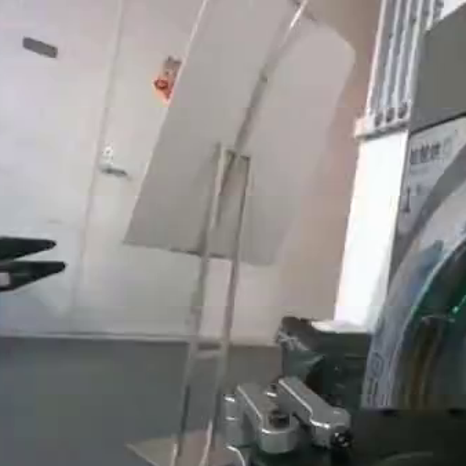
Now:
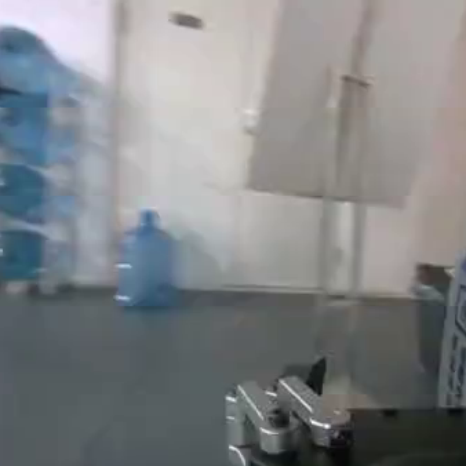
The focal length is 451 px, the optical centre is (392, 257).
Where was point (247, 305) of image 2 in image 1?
[88, 354]
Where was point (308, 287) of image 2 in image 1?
[164, 335]
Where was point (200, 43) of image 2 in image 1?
[52, 72]
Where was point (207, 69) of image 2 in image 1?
[60, 100]
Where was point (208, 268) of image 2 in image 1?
[39, 312]
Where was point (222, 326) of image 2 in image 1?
[61, 377]
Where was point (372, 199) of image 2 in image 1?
[246, 256]
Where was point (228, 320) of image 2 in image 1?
[67, 371]
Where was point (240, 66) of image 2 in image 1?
[100, 103]
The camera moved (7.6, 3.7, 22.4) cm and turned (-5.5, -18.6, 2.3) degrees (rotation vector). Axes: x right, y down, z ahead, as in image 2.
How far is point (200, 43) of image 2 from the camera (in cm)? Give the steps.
Match in image 1: (52, 72)
Lens distortion: too large to triangulate
Depth: about 277.4 cm
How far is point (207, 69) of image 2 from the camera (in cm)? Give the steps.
Match in image 1: (60, 100)
Lens distortion: too large to triangulate
Depth: about 280.3 cm
